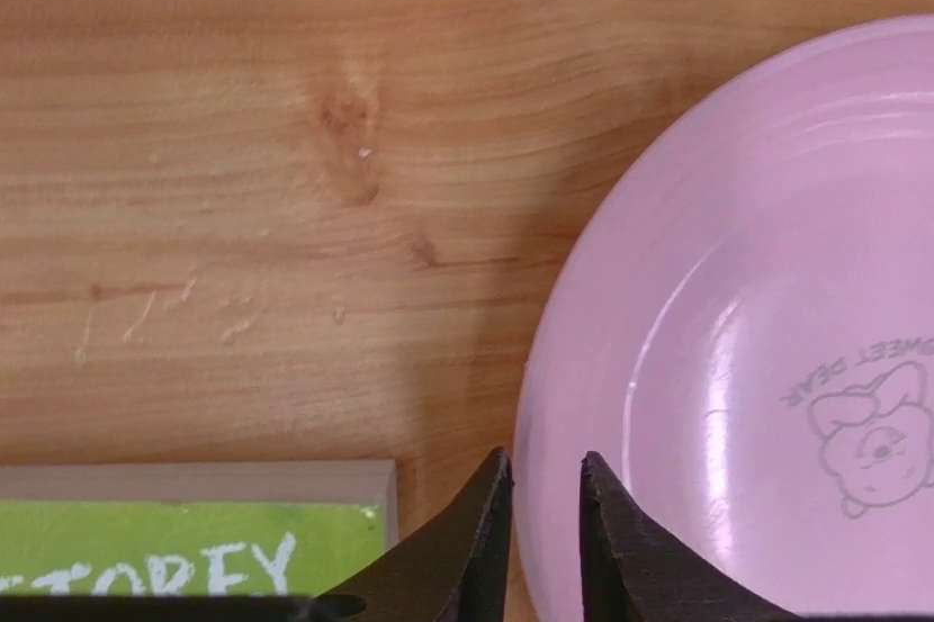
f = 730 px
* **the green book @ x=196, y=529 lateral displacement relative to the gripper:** left: 0.07 meters
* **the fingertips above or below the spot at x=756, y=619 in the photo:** above
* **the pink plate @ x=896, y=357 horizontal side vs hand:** right
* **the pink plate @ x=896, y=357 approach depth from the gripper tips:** 0.04 meters
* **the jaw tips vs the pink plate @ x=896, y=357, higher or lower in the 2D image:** lower
